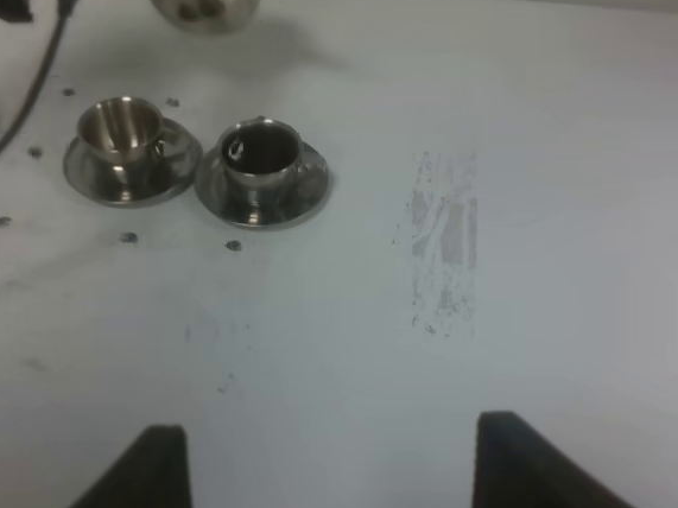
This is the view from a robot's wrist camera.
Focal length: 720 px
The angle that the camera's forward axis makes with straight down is 42 degrees.
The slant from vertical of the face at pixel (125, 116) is 44 degrees.
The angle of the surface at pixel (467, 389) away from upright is 90 degrees.
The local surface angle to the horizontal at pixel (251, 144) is 19 degrees.
